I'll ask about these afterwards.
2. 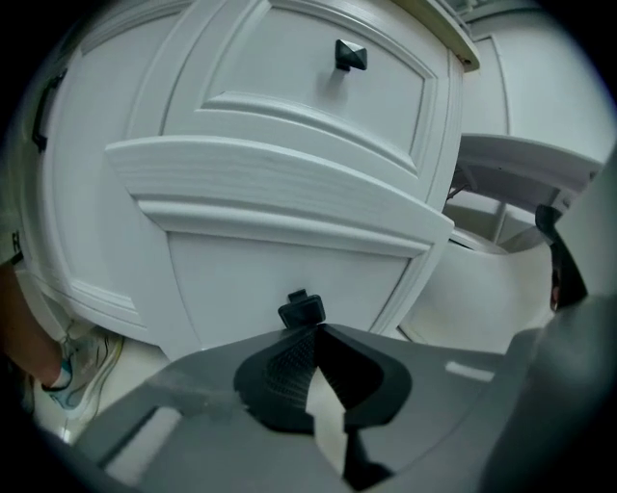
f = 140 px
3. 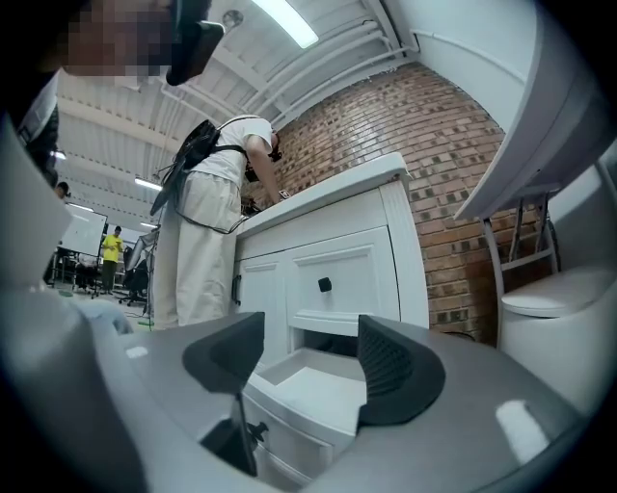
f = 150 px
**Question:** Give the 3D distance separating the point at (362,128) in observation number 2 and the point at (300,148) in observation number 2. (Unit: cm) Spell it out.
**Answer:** Six centimetres.

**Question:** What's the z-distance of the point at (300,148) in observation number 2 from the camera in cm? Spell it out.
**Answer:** Ten centimetres.

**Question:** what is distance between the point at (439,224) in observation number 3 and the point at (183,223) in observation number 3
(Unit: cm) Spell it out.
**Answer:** One hundred eleven centimetres.

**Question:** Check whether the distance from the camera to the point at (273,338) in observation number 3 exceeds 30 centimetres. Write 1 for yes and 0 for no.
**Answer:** 1

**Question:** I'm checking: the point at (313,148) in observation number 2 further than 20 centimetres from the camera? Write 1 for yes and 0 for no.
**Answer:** 0

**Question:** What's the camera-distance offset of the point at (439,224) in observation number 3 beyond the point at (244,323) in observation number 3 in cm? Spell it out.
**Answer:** Forty-eight centimetres.

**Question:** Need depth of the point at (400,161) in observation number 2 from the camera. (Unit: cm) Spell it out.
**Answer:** Twelve centimetres.

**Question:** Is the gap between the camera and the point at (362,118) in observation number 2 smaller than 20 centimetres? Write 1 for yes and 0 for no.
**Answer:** 1

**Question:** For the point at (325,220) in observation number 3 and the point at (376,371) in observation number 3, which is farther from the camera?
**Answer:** The point at (325,220) in observation number 3.

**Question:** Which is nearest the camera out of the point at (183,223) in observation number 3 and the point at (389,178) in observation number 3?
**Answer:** The point at (389,178) in observation number 3.

